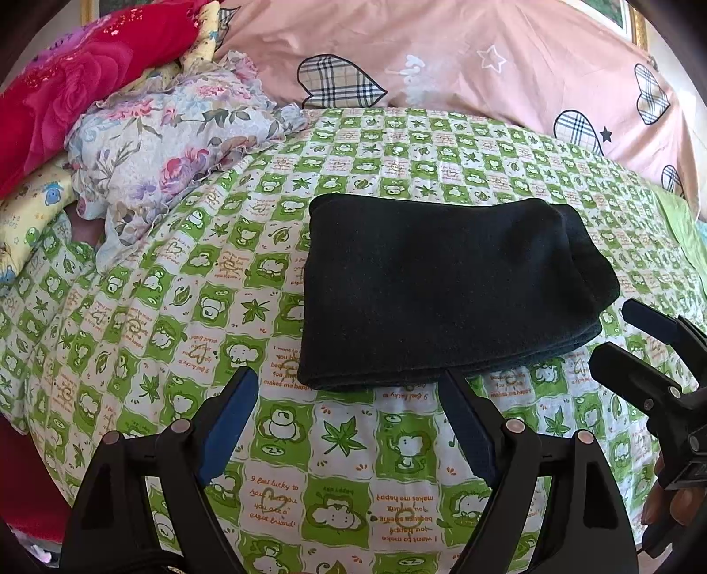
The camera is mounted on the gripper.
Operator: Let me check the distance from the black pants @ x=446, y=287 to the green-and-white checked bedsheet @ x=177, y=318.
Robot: around 22.3 centimeters
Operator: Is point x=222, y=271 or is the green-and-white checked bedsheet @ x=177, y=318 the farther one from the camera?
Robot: point x=222, y=271
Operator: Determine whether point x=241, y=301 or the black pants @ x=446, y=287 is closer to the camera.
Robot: the black pants @ x=446, y=287
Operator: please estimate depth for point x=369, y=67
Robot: around 37.9 centimeters
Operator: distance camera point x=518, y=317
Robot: around 14.6 centimeters
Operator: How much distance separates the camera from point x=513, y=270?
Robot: around 16.2 centimeters
